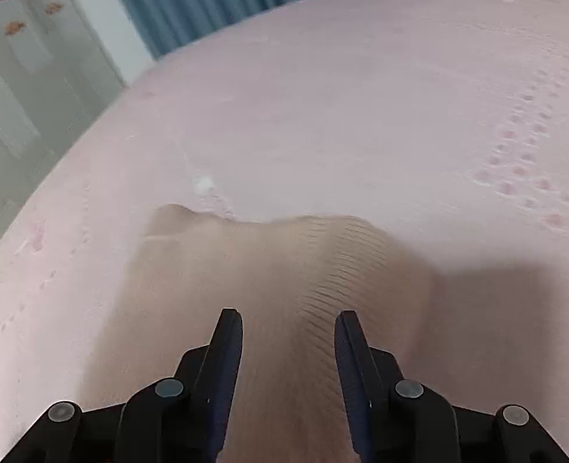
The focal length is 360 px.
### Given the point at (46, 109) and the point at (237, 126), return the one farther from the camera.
The point at (46, 109)

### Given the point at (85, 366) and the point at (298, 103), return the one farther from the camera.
The point at (298, 103)

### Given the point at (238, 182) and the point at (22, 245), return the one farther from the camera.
The point at (22, 245)

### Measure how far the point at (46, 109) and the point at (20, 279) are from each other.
158.5 centimeters

